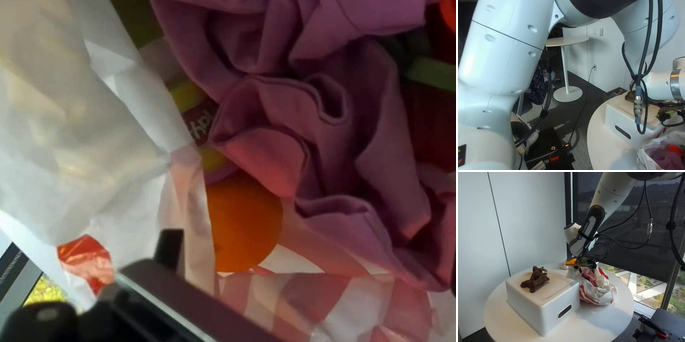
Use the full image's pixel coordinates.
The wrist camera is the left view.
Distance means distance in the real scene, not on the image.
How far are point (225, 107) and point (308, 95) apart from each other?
0.042 m

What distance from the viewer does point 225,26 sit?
0.224 meters

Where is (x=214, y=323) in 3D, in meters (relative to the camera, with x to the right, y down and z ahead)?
(-0.002, 0.028, 0.093)

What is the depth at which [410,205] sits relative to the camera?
21.1 cm

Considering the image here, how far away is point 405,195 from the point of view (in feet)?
0.690

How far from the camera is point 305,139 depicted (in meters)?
0.222

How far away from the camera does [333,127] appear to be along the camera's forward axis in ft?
0.696

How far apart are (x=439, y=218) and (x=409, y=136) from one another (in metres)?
0.038

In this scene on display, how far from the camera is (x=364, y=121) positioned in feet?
0.713

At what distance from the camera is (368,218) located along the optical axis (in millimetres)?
200

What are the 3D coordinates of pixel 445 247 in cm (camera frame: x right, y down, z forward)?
(9.3, 3.3, 21.5)

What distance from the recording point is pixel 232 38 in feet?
0.736

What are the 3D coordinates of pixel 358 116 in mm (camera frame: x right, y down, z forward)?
(56, -23, 218)

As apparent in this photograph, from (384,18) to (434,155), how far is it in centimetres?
7.1

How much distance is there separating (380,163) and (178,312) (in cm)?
13.7

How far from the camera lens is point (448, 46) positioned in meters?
0.208

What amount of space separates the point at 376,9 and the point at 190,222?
11.2 cm
